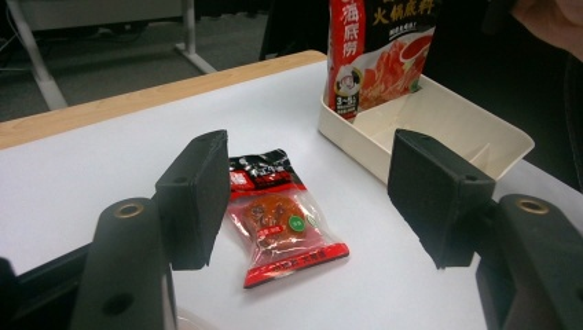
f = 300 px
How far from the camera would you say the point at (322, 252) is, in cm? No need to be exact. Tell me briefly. Estimated at 28 cm.
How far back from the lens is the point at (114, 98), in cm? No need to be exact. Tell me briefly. Depth: 44 cm.
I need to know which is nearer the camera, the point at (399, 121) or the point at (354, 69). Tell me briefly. The point at (354, 69), I think.
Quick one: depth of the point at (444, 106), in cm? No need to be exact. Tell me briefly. Roughly 41 cm.
